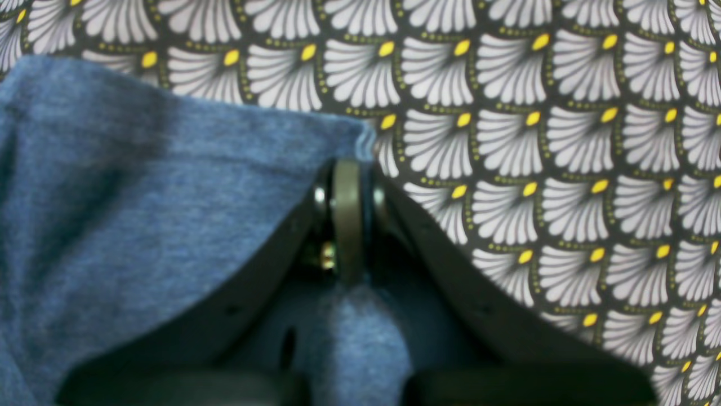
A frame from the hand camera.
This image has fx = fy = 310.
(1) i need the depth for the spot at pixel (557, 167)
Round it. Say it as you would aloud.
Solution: twelve centimetres
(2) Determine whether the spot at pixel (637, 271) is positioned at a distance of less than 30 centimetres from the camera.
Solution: yes
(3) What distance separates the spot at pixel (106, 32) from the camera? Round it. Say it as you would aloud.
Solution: ten centimetres
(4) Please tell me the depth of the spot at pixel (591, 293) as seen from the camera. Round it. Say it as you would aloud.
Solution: twelve centimetres
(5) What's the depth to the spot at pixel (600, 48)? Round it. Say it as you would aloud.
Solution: eleven centimetres
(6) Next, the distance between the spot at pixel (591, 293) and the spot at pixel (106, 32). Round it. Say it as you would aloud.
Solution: twenty centimetres
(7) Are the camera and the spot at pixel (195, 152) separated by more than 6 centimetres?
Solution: yes
